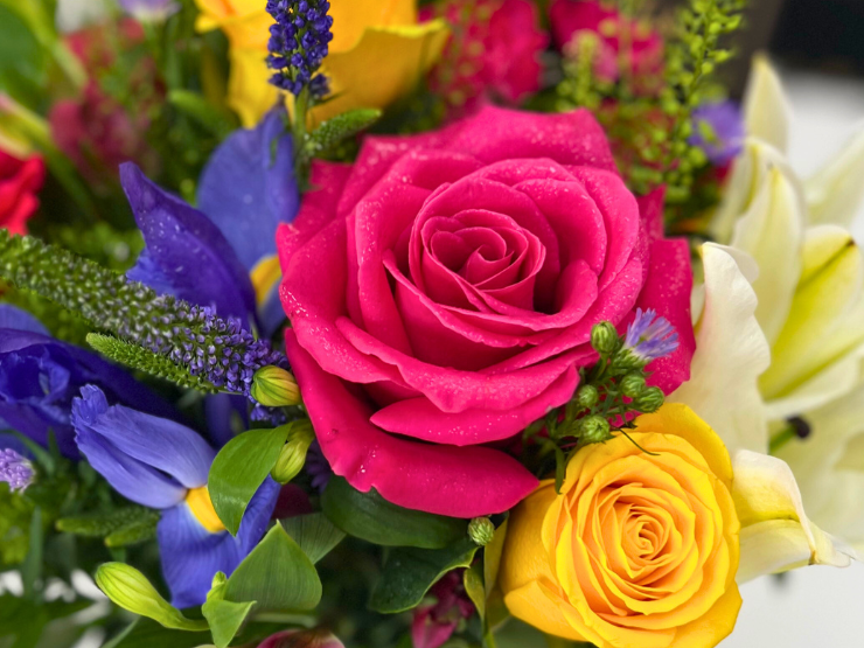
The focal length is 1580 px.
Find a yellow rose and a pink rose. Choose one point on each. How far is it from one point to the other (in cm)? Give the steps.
Yellow rose: at (633, 544), depth ≈ 34.8 cm
Pink rose: at (467, 297), depth ≈ 34.7 cm
Difference in the image plane ≈ 6.6 cm
Depth difference = 34.8 − 34.7 = 0.1 cm
Total distance = √(difference in the image plane² + depth difference²) = √(6.6² + 0.1²) = 6.6 cm
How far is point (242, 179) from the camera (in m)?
0.40
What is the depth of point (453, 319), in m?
0.34
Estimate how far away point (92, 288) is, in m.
0.33
